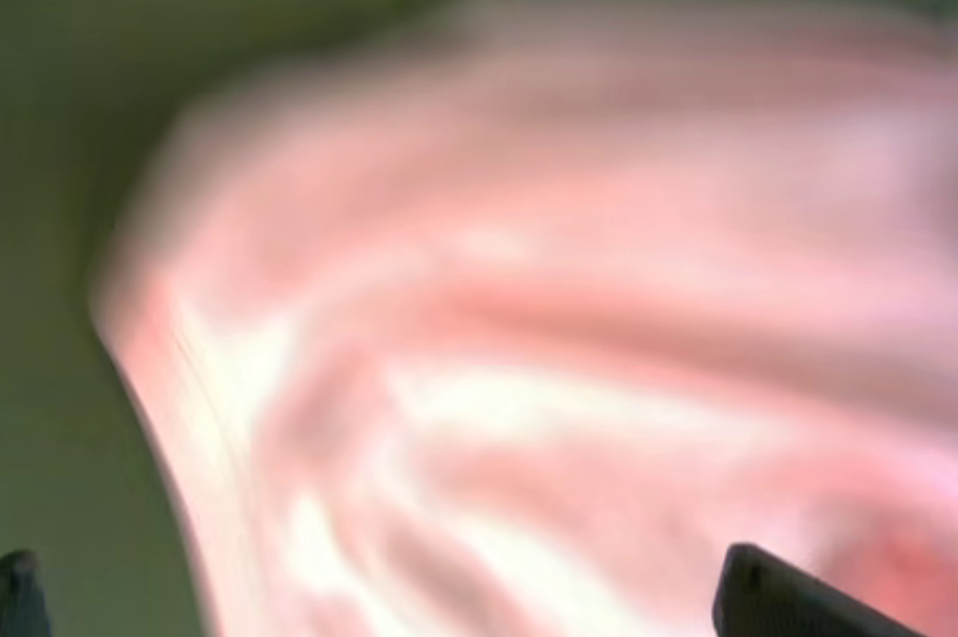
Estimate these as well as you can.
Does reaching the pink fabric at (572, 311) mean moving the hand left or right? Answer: right
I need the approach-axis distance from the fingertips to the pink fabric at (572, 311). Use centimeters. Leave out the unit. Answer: 12.2
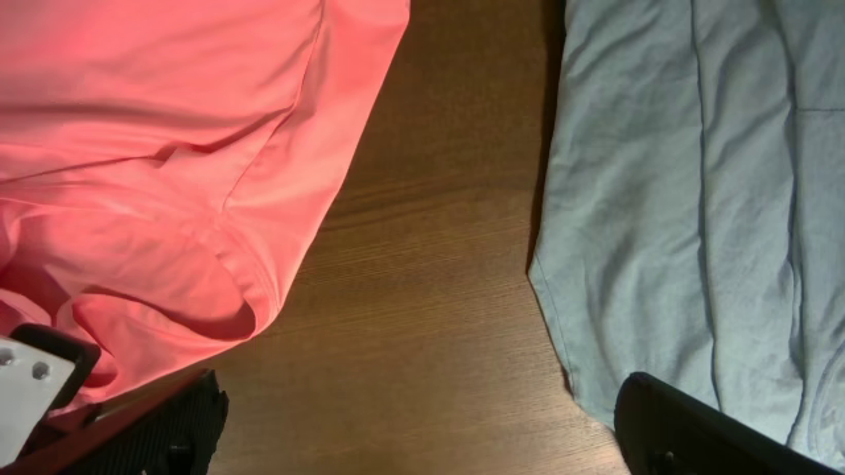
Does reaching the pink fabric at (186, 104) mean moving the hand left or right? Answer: left
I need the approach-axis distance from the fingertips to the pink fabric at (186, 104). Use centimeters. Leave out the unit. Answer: 23.8
